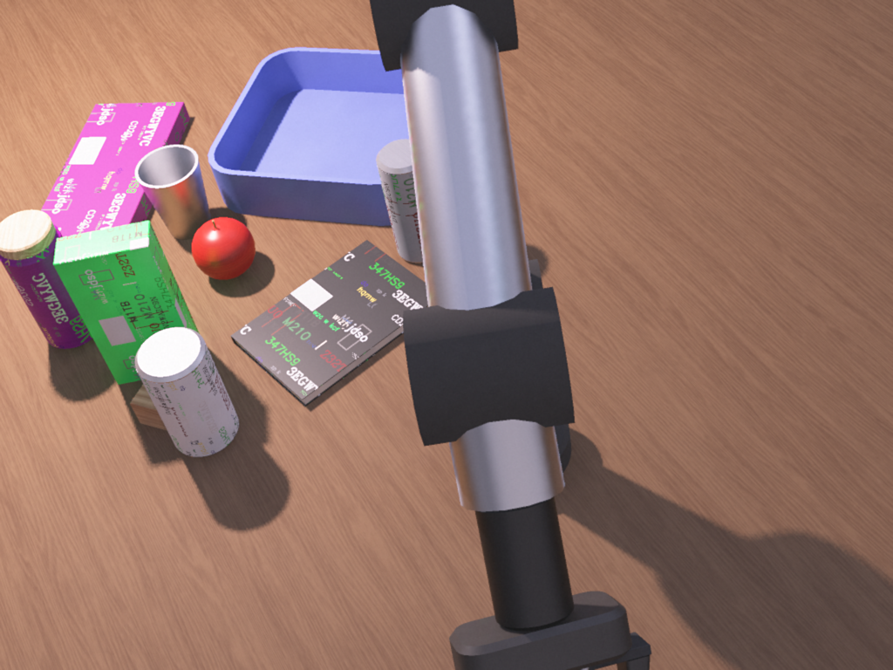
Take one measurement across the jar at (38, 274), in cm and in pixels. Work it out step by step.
Real span: about 15.3 cm
Endpoints: (20, 212), (60, 348)
Span in pixels = sqrt((60 - 20)^2 + (348 - 212)^2) = 142 px
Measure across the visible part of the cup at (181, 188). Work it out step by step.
Real span: about 6.3 cm
Endpoints: (153, 206), (201, 176)
Span in pixels = sqrt((201 - 153)^2 + (206 - 176)^2) = 57 px
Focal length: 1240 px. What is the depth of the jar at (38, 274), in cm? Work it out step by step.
Distance from the camera = focal length * real span / span in pixels = 1240 * 15.3 / 142 = 133.6 cm
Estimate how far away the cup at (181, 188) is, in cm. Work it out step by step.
Distance from the camera = focal length * real span / span in pixels = 1240 * 6.3 / 57 = 137.1 cm
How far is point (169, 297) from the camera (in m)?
1.193
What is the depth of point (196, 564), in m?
1.115
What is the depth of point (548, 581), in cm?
64.6
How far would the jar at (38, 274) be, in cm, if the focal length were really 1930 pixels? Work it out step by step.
Distance from the camera = focal length * real span / span in pixels = 1930 * 15.3 / 142 = 208.0 cm
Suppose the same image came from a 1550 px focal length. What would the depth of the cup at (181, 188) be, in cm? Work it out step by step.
Distance from the camera = focal length * real span / span in pixels = 1550 * 6.3 / 57 = 171.3 cm
